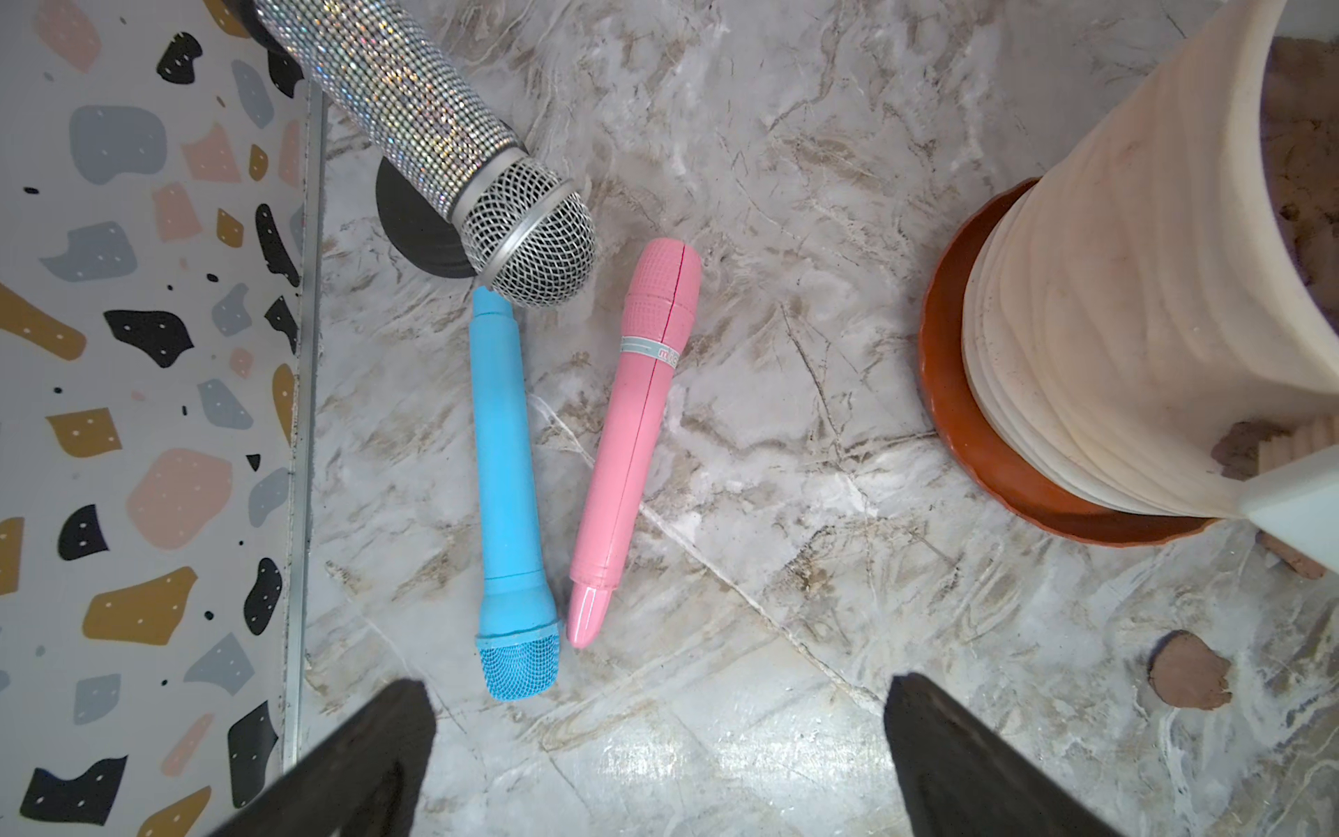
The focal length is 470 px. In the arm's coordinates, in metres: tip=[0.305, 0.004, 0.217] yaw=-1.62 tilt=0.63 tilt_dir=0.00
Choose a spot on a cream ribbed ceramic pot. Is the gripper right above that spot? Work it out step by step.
Cream ribbed ceramic pot: pixel (1123, 289)
Spot straight below the gripper: (673, 574)
Offset right in the image ≈ 0.171 m
Offset up in the image ≈ 0.113 m
Image right, in the arm's axes = (cos(yaw), sin(yaw)) = (cos(-1.62), sin(-1.62)) = (-0.049, -0.999)
Image up, in the arm's axes = (-sin(yaw), cos(yaw)) = (0.999, -0.049)
Move = offset right × image right + offset up × image up = 0.171 × (-0.049, -0.999) + 0.113 × (0.999, -0.049) = (0.105, -0.176) m
Goal = tip + move = (0.305, 0.004) + (0.105, -0.176) = (0.410, -0.172) m
Distance to move = √(0.105² + (-0.176)²) = 0.205 m
Lined up (within 0.02 m)? 0.205 ≥ 0.02, so no
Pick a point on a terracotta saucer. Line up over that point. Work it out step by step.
Terracotta saucer: pixel (963, 434)
Spot straight below the gripper: (673, 574)
Offset right in the image ≈ 0.184 m
Offset up in the image ≈ 0.081 m
Image right, in the arm's axes = (cos(yaw), sin(yaw)) = (cos(-1.62), sin(-1.62)) = (-0.049, -0.999)
Image up, in the arm's axes = (-sin(yaw), cos(yaw)) = (0.999, -0.049)
Move = offset right × image right + offset up × image up = 0.184 × (-0.049, -0.999) + 0.081 × (0.999, -0.049) = (0.072, -0.188) m
Goal = tip + move = (0.305, 0.004) + (0.072, -0.188) = (0.377, -0.184) m
Distance to move = √(0.072² + (-0.188)²) = 0.201 m
Already lined up (within 0.02 m)? 0.201 ≥ 0.02, so no
